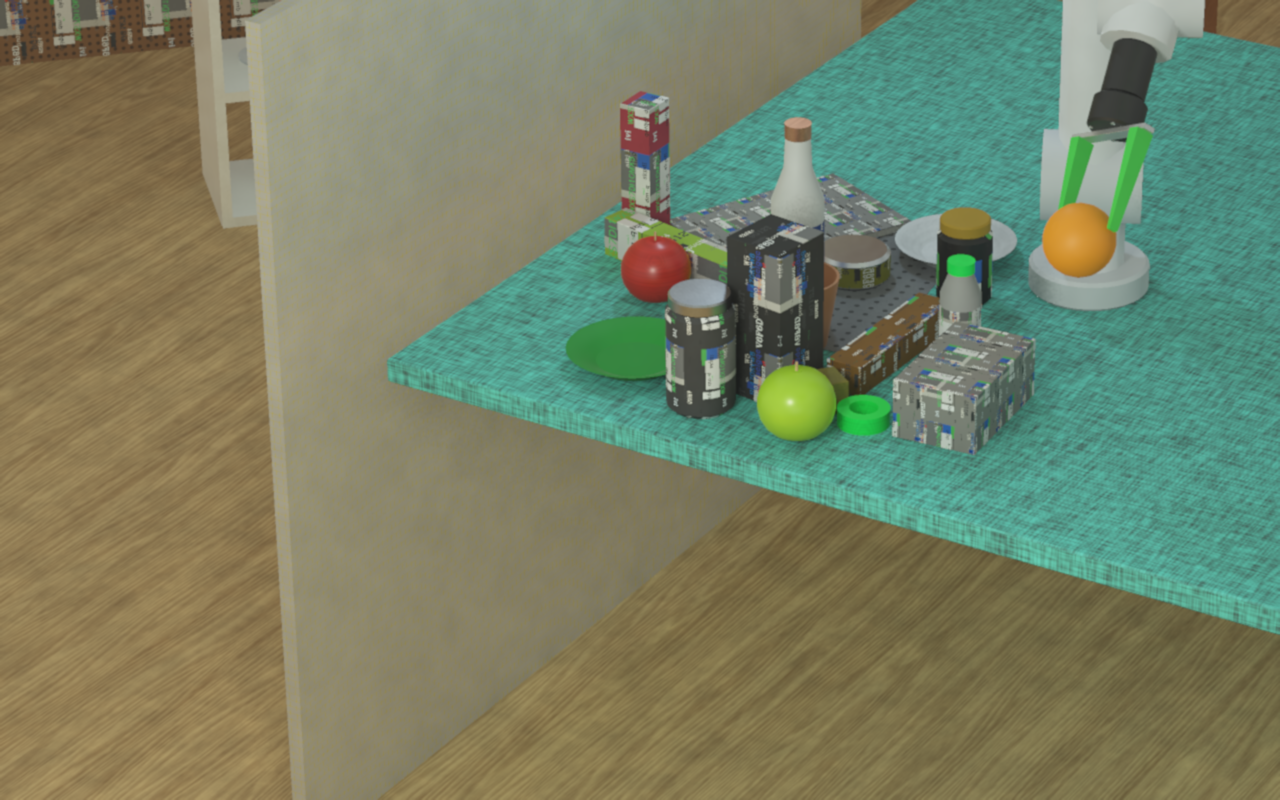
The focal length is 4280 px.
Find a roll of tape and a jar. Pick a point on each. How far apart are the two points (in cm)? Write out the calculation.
Roll of tape: at (863, 415), depth ≈ 457.2 cm
Jar: at (700, 349), depth ≈ 456.5 cm
Gap in the image plane ≈ 18.8 cm
Depth gap = 457.2 − 456.5 = 0.7 cm
Total distance = √(gap in the image plane² + depth gap²) = √(18.8² + 0.7²) = 18.8 cm
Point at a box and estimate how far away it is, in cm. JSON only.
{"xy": [888, 344], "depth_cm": 468.1}
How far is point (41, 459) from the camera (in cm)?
603.6
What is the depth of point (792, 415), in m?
4.518
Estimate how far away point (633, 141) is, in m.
4.936
